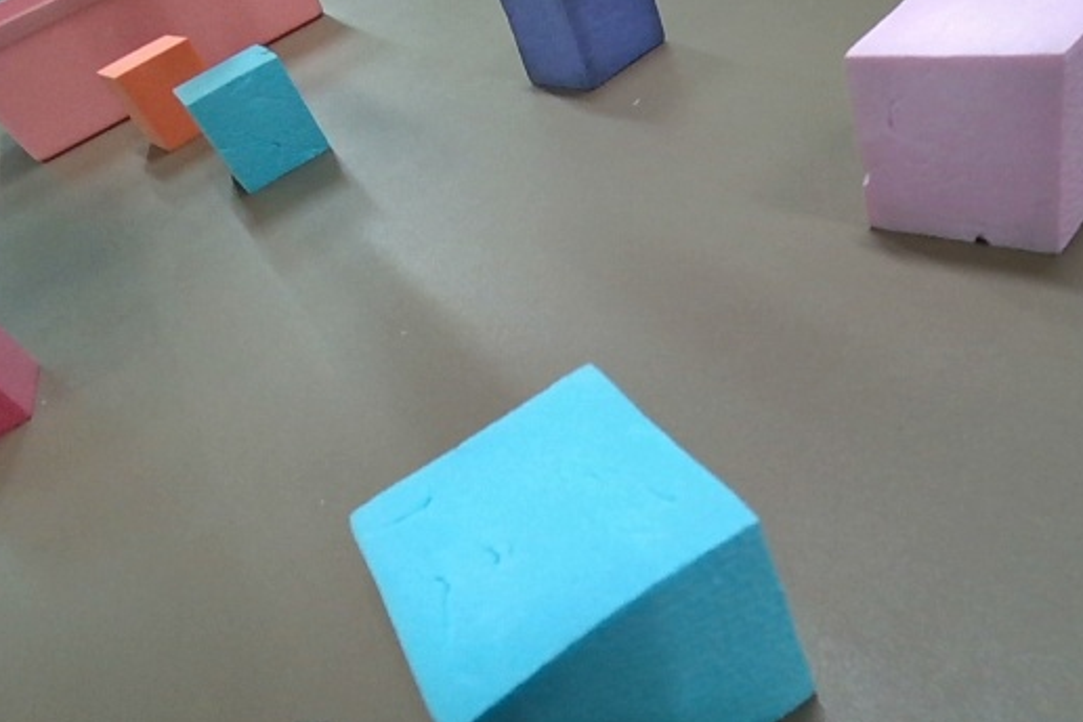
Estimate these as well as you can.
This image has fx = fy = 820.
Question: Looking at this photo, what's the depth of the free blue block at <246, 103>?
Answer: Approximately 50.2cm

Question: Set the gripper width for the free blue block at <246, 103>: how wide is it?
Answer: Approximately 6.1cm

